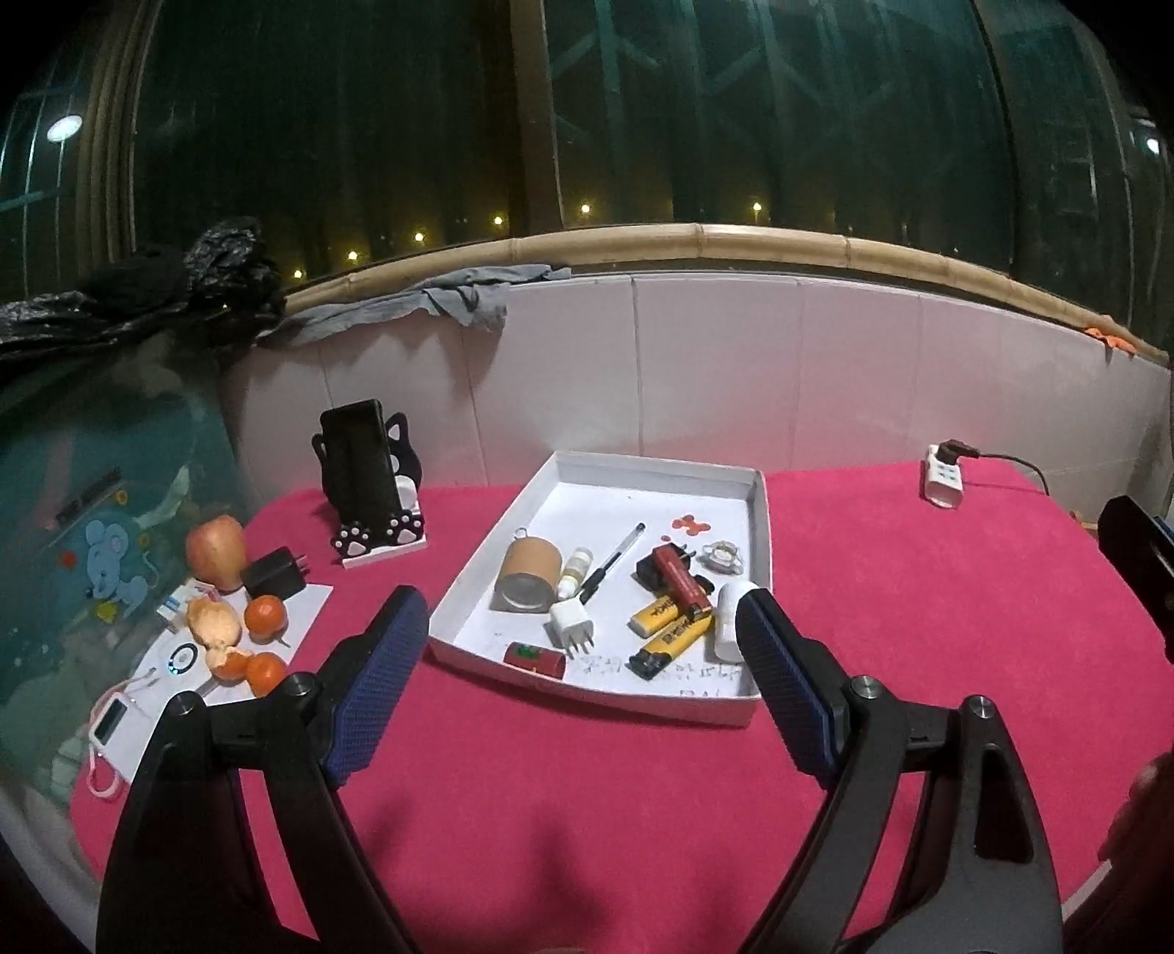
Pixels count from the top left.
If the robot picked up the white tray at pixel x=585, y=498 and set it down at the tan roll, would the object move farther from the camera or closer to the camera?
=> closer
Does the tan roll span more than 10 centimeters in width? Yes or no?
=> no
